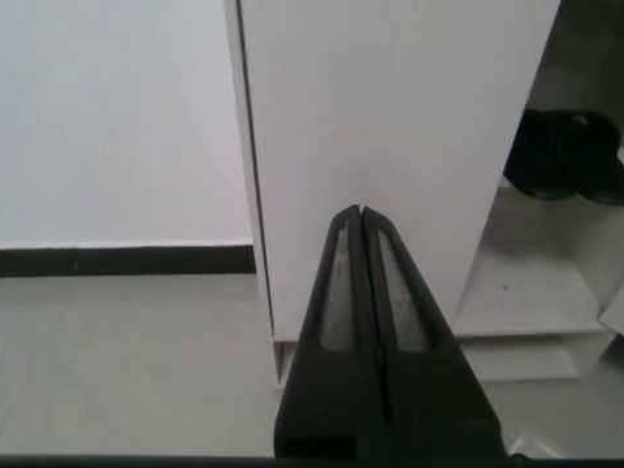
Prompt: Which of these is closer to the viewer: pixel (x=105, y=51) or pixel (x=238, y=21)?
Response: pixel (x=238, y=21)

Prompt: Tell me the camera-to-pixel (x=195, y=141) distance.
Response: 647 millimetres

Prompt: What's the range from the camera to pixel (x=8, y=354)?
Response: 703 millimetres

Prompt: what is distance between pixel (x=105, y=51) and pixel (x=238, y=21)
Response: 361 millimetres

